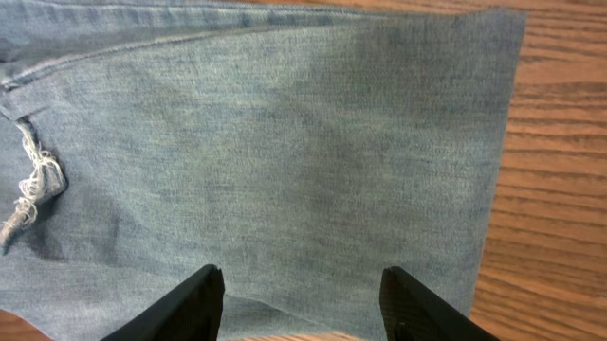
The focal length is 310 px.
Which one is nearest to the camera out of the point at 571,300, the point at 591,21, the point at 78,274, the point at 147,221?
the point at 591,21

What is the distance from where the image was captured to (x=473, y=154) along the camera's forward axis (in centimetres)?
16.6

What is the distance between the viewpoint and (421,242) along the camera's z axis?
0.183m

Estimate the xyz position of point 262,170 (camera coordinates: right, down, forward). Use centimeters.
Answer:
(-2.5, 0.0, 19.8)

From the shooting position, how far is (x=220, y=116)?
0.194 metres

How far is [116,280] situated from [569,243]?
1.032ft

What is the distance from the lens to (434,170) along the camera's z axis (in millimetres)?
172

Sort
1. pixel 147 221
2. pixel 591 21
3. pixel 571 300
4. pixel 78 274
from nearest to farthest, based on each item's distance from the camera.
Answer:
pixel 591 21 < pixel 571 300 < pixel 147 221 < pixel 78 274

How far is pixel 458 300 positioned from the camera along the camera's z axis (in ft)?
0.618

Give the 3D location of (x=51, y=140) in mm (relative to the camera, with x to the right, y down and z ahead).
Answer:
(-189, -22, 231)

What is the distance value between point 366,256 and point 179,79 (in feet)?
0.532

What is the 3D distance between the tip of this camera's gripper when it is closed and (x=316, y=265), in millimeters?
112

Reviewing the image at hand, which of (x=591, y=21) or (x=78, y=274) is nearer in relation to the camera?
(x=591, y=21)

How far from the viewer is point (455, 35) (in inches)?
6.09

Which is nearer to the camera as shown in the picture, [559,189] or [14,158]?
[559,189]

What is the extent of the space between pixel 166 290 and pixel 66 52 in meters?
0.187

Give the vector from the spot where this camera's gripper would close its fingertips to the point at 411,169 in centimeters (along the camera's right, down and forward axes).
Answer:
(6.3, -3.5, 8.0)

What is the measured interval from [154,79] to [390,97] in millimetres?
148

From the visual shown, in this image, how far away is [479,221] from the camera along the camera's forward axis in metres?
0.174

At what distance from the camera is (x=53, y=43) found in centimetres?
21.0

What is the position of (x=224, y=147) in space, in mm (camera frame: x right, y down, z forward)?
(-49, -14, 199)

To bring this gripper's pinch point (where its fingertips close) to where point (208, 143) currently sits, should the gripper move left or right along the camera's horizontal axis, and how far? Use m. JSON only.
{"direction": "left", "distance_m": 0.060}

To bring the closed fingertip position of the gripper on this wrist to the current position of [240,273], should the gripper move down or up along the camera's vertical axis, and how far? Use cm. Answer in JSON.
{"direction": "down", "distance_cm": 3.9}

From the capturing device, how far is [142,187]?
21.9 cm

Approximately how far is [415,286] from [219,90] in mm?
158

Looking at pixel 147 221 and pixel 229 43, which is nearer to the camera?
pixel 229 43

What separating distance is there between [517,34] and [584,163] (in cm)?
7.5
